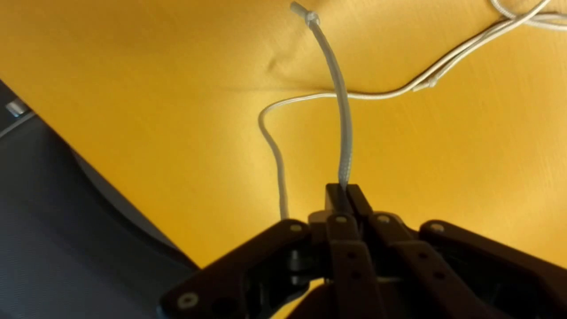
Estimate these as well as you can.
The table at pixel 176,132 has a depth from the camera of 47.1 centimetres.
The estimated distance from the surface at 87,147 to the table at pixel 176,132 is 14.3 centimetres.
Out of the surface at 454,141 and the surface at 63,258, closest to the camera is the surface at 454,141.
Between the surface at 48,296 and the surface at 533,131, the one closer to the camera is the surface at 533,131.
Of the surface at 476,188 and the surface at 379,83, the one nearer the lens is the surface at 379,83.
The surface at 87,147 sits 48.9 centimetres from the camera.
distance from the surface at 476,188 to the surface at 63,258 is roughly 71.8 centimetres
